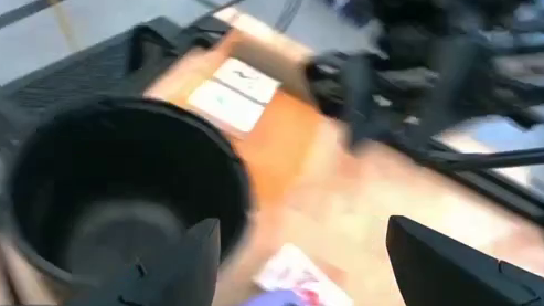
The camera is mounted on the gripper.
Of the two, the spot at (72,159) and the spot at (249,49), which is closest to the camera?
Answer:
the spot at (72,159)
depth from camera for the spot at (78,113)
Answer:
around 29.4 cm
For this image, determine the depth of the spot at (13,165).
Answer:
around 24.4 cm
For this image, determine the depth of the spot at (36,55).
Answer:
around 156.6 cm
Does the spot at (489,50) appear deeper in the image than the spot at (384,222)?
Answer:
no
